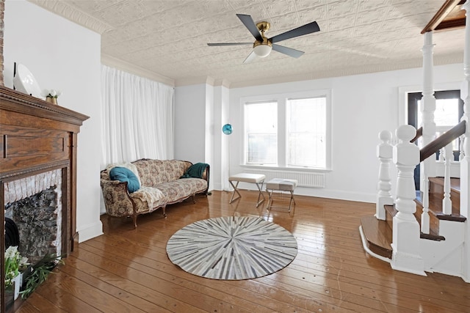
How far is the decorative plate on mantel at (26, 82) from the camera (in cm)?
221.3
